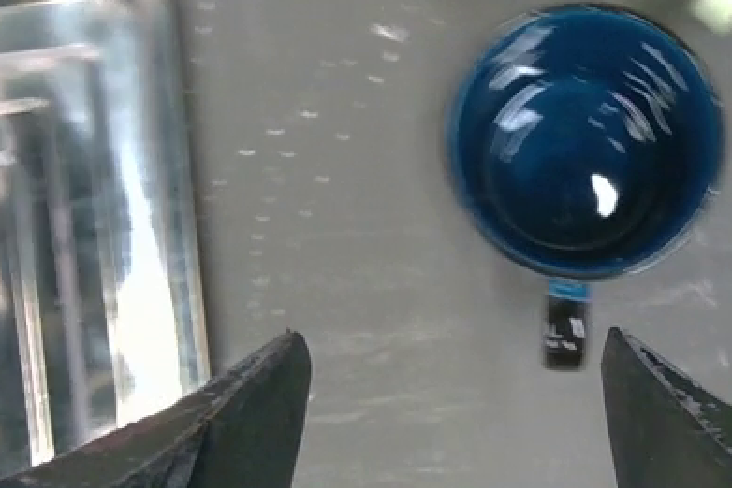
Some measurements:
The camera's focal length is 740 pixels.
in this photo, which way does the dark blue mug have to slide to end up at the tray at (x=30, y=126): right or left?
Left
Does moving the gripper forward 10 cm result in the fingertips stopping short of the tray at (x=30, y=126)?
Yes
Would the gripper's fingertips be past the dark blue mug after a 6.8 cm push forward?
No
